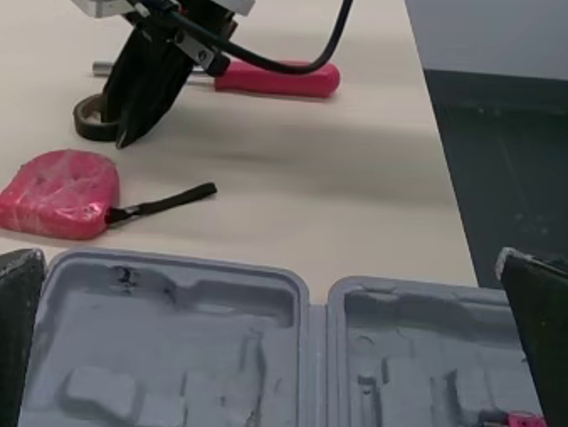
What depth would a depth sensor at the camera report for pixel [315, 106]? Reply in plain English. The depth at pixel [315, 106] is 17.7 inches.
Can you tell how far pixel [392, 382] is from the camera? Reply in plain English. Along the camera's viewing axis, pixel [392, 382] is 10.5 inches out.
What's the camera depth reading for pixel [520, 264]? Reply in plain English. Measured from the camera, pixel [520, 264] is 3.9 inches away.
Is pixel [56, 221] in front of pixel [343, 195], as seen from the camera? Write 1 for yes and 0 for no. 1
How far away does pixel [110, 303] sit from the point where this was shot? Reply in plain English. From the viewpoint of this photo, pixel [110, 303] is 11.6 inches away.
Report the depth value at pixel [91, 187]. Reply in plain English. In this image, the depth of pixel [91, 187] is roughly 13.5 inches.
